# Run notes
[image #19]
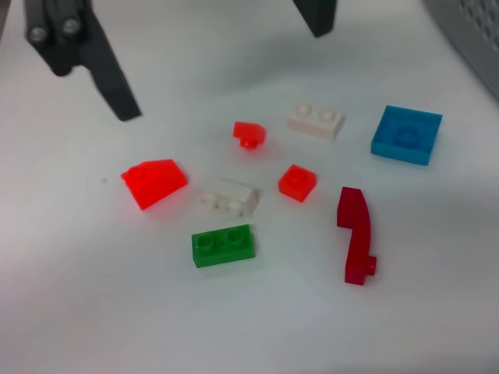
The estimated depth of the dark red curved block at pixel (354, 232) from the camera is 0.231 m.
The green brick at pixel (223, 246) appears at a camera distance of 0.241 m.
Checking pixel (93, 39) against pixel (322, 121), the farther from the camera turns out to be pixel (322, 121).
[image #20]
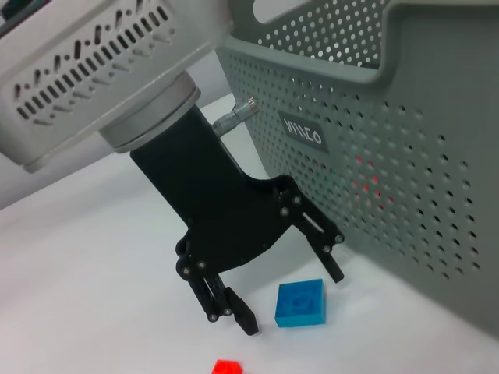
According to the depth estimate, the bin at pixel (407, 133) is 0.218 m from the camera.
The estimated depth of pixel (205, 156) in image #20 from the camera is 0.252 m.
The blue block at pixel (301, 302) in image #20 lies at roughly 0.317 m from the camera.
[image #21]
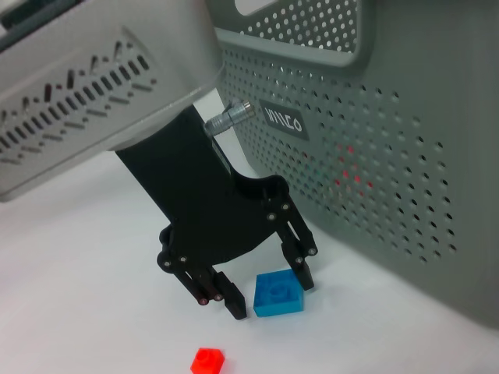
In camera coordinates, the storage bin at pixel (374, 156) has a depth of 0.245 m.
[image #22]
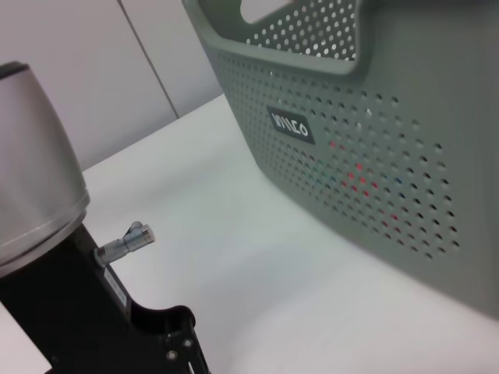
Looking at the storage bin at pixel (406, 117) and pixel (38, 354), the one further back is pixel (38, 354).
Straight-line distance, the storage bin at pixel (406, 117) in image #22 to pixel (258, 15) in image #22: 0.555 m.
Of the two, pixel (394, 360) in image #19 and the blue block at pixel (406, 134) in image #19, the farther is the blue block at pixel (406, 134) in image #19.
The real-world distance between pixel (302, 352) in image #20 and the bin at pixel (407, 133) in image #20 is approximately 0.156 m.
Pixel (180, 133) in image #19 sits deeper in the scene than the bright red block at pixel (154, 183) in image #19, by 0.040 m.
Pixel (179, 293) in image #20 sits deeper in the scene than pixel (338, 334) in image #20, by 0.083 m.
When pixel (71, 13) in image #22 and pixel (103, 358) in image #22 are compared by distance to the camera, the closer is pixel (103, 358) in image #22.
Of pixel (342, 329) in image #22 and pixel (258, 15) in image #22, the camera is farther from pixel (258, 15) in image #22.
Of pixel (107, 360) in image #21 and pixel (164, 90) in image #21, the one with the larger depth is pixel (107, 360) in image #21.
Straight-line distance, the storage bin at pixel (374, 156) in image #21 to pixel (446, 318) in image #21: 0.107 m.
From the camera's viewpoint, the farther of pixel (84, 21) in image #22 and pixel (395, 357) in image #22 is pixel (84, 21) in image #22.
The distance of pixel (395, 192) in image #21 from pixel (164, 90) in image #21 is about 0.136 m.
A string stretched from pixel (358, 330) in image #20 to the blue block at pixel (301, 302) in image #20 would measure 0.041 m.
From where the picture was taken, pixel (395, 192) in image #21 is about 0.248 m away.
